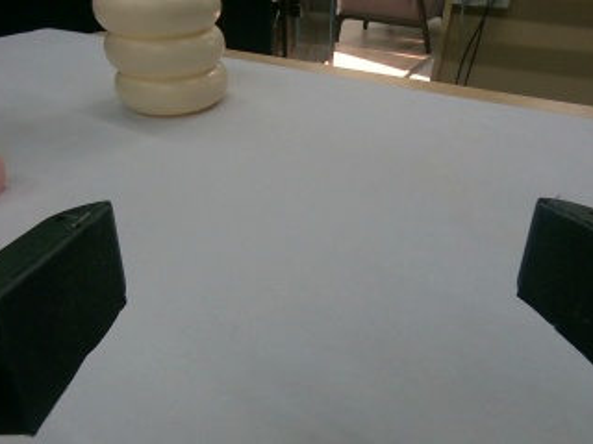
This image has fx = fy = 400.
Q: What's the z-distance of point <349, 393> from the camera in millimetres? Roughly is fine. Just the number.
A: 148
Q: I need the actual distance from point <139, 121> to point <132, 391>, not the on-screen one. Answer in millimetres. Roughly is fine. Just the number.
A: 263
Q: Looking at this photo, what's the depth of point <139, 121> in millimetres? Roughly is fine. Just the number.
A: 350
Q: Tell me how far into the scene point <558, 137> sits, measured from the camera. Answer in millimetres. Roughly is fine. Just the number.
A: 318
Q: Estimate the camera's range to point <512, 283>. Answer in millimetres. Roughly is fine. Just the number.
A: 191
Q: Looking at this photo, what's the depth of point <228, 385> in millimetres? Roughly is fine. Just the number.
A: 151
